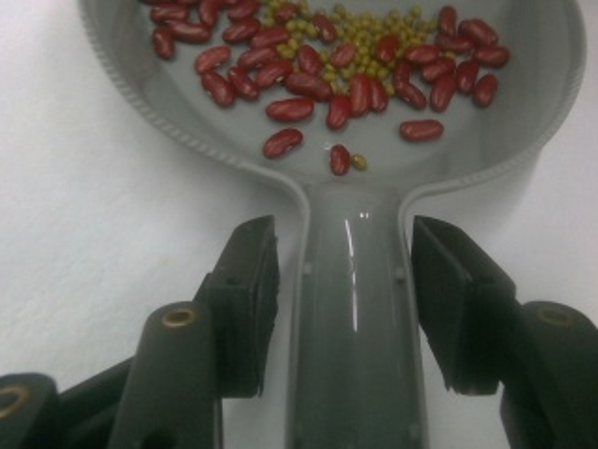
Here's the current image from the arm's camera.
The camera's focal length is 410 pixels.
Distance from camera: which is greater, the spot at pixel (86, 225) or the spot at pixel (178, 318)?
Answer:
the spot at pixel (86, 225)
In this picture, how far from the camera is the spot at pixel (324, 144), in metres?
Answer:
around 0.139 m
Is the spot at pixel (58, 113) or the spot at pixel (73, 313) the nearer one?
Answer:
the spot at pixel (73, 313)
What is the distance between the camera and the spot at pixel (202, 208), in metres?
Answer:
around 0.135 m
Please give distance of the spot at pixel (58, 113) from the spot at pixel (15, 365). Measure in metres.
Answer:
around 0.084 m
